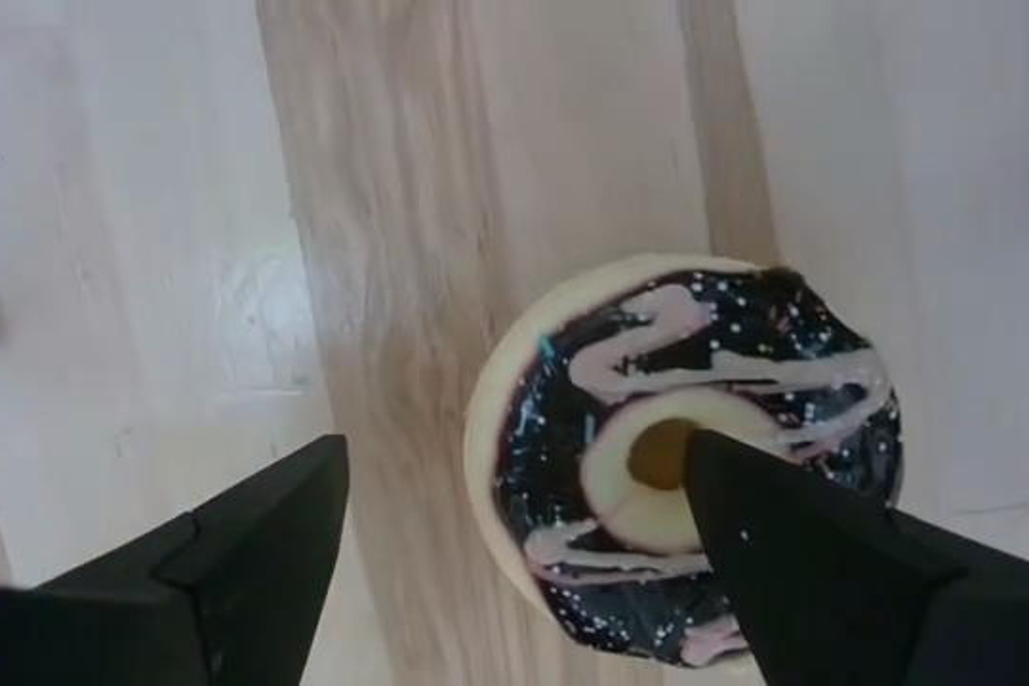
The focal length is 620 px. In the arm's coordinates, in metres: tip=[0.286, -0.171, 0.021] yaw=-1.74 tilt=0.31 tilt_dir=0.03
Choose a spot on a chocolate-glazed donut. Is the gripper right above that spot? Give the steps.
Chocolate-glazed donut: pixel (620, 382)
Spot straight below the gripper: (525, 452)
Offset right in the image ≈ 0.017 m
Offset up in the image ≈ 0.013 m
Image right, in the arm's axes = (cos(yaw), sin(yaw)) = (cos(-1.74), sin(-1.74)) = (-0.168, -0.986)
Image up, in the arm's axes = (-sin(yaw), cos(yaw)) = (0.986, -0.168)
Move = offset right × image right + offset up × image up = 0.017 × (-0.168, -0.986) + 0.013 × (0.986, -0.168) = (0.010, -0.019) m
Goal = tip + move = (0.286, -0.171) + (0.010, -0.019) = (0.296, -0.190) m
Length of the move = √(0.010² + (-0.019)²) = 0.021 m
Lined up (within 0.02 m)? 0.021 ≥ 0.02, so no
